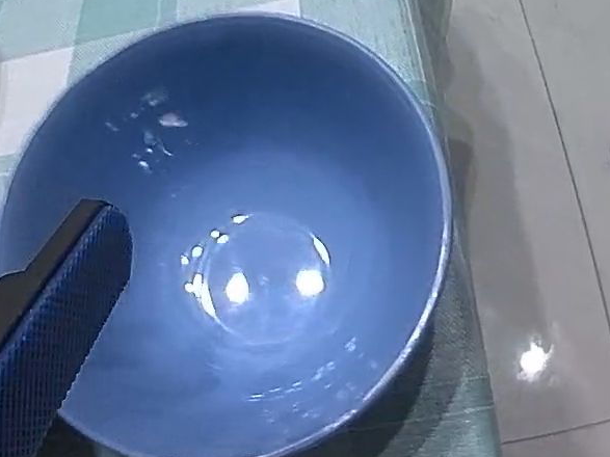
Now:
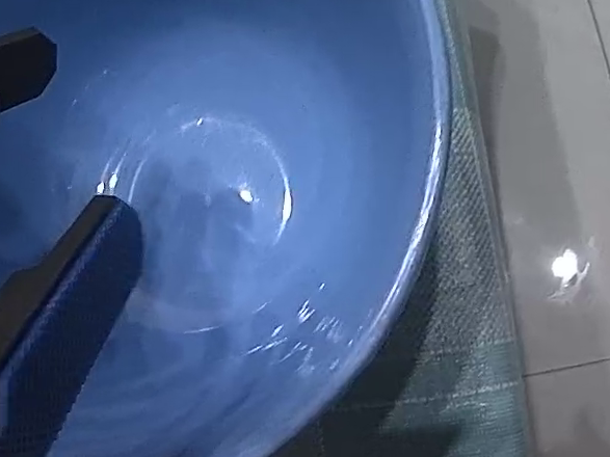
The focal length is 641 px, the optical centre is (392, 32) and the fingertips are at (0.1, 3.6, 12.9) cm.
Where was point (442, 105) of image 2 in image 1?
[447, 221]
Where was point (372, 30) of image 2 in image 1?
[388, 160]
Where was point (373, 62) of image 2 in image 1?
[390, 184]
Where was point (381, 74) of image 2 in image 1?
[397, 192]
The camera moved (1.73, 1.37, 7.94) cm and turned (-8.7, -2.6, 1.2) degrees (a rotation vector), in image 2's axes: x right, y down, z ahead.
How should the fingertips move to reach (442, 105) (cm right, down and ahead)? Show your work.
Match in image 1: (447, 221)
Lens distortion: too large to triangulate
Estimated depth ≈ 11.3 cm
Right of the camera = (x − centre x) × depth ÷ focal length = (442 − 392) × 11.3 ÷ 641 = 0.9 cm
Down from the camera = (y − centre y) × depth ÷ focal length = (105 − 32) × 11.3 ÷ 641 = 1.3 cm
Offset = (right, down, depth) − fingertips = (0.9, 1.3, 11.3) − (0.1, 3.6, 12.9) = (0.8, -2.3, -1.6) cm
Is that point where the fingertips would close? no
